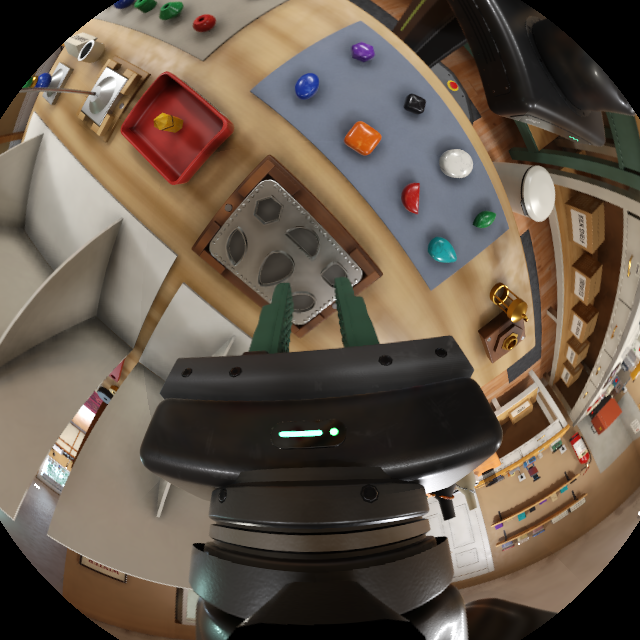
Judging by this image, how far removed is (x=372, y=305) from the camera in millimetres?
236

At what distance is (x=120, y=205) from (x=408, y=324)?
350mm

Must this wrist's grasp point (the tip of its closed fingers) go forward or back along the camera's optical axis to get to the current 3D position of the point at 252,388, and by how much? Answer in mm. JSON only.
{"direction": "back", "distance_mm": 96}

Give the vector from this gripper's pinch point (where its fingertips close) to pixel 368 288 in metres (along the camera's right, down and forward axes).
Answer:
(0.053, -0.012, 0.061)

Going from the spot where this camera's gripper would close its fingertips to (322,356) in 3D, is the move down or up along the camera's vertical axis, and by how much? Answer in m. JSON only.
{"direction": "down", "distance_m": 0.032}

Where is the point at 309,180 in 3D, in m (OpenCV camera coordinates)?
(-0.009, -0.115, 0.164)

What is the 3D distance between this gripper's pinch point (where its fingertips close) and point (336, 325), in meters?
0.094

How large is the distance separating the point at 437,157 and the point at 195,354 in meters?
0.349

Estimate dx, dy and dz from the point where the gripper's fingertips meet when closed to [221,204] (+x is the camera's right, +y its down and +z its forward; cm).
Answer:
(-8.2, -8.2, 0.8)

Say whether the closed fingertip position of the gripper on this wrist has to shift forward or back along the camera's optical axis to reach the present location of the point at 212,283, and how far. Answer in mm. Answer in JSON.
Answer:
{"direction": "forward", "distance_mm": 52}

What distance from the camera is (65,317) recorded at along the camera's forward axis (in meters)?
0.139

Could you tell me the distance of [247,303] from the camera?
23.0 centimetres

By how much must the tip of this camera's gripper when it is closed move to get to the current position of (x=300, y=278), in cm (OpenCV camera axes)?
(-1.2, -1.5, 2.9)

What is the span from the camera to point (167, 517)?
0.113 meters

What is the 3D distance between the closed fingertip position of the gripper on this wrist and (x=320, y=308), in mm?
47

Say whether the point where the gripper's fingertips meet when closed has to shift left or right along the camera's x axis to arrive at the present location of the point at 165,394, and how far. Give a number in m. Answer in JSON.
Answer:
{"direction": "left", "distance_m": 0.050}

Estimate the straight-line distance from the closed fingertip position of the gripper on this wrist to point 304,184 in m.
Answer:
0.093

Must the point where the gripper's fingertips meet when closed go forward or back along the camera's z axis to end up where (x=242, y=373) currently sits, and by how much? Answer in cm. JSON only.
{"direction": "back", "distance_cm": 9.1}

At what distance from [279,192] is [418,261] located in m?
0.143

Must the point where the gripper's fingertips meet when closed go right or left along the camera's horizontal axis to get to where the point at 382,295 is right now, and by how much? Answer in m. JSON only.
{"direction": "right", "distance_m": 0.069}
